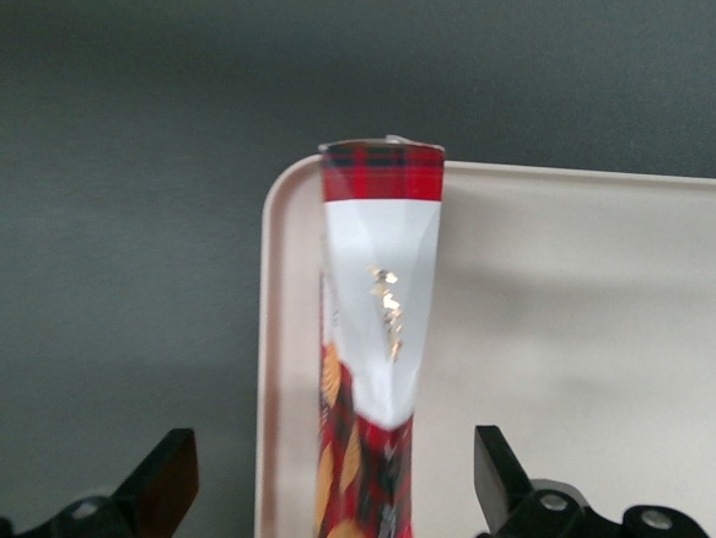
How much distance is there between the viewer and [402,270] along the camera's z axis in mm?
156

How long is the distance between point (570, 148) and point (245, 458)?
256 mm

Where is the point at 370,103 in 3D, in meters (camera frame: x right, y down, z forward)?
(0.007, -0.089, 0.260)

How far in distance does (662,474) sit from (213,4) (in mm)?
370

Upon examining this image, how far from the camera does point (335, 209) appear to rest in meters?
0.161

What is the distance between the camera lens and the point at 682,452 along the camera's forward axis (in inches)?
10.95

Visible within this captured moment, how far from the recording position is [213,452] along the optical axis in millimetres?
272

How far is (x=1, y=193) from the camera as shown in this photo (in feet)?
0.842

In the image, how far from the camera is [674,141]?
26.6 centimetres

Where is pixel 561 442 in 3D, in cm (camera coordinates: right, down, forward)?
(12.0, 10.2, 27.5)

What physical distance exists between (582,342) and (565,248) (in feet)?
0.182

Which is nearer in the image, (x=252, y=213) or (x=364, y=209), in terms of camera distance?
(x=364, y=209)

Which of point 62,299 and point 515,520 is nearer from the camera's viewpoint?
point 515,520

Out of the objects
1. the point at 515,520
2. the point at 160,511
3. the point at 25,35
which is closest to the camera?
the point at 515,520

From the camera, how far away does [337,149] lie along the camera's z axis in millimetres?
160

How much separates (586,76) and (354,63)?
0.129 m

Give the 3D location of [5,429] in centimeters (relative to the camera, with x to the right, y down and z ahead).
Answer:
(-19.7, 9.0, 26.7)

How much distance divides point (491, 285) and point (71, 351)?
0.237 m

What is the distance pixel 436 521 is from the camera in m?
0.276

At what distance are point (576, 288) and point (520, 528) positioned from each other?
20.3 cm

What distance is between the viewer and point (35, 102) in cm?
25.4

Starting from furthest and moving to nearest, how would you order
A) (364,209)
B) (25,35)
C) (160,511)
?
(25,35)
(364,209)
(160,511)

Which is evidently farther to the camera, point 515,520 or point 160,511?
point 160,511
